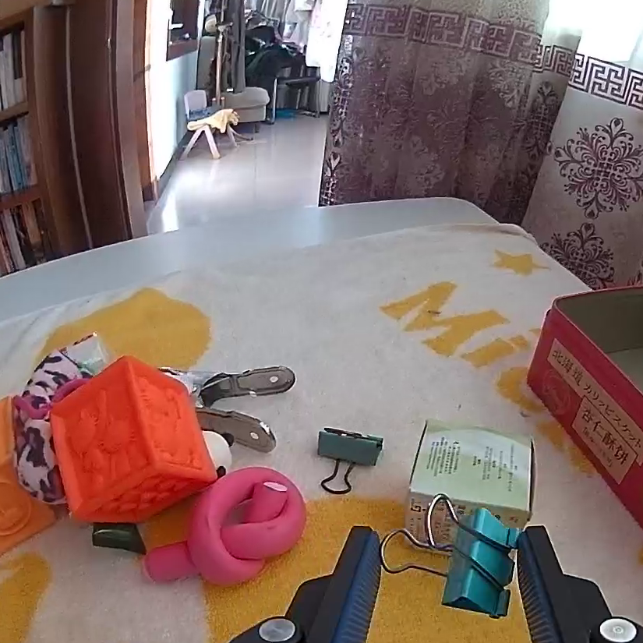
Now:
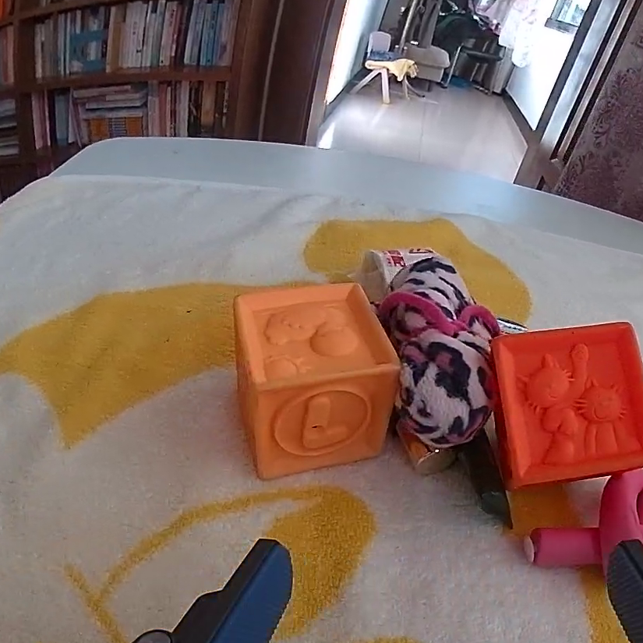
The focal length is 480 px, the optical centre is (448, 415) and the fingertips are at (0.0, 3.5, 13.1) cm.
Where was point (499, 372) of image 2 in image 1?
[54, 436]
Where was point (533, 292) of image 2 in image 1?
[216, 327]
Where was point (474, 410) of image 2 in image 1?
[50, 471]
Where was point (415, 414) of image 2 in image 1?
[23, 486]
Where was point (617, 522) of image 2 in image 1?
[196, 532]
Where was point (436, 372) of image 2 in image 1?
[28, 450]
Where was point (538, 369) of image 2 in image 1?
[77, 423]
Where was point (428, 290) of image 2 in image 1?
[32, 387]
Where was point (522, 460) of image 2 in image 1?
[74, 501]
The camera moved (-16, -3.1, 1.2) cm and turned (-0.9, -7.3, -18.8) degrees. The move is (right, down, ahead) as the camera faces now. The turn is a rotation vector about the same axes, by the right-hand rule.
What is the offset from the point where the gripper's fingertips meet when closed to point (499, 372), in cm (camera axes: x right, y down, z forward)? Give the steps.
Match in image 1: (54, 436)
Lens distortion: too large to triangulate
Estimated depth ≈ 16.3 cm
Right of the camera = (x - centre x) × depth / focal length = (499 - 448) × 16.3 / 480 = 1.7 cm
Down from the camera = (y - centre y) × depth / focal length = (372 - 415) × 16.3 / 480 = -1.5 cm
Offset = (right, down, depth) - fingertips = (1.7, -1.5, 16.3) - (0.0, 3.5, 13.1) = (1.7, -5.0, 3.2) cm
Would the fingertips close on that exact spot? no
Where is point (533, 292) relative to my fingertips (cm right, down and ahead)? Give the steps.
Match in image 1: (216, 327)
Lens distortion: too large to triangulate
Estimated depth ≈ 32.9 cm
Right of the camera ≈ 6.1 cm
Down from the camera ≈ -8.7 cm
Offset = (right, down, depth) - fingertips = (6.1, -8.7, 32.9) - (0.0, 3.5, 13.1) = (6.1, -12.2, 19.8) cm
Would the fingertips close on that exact spot? no
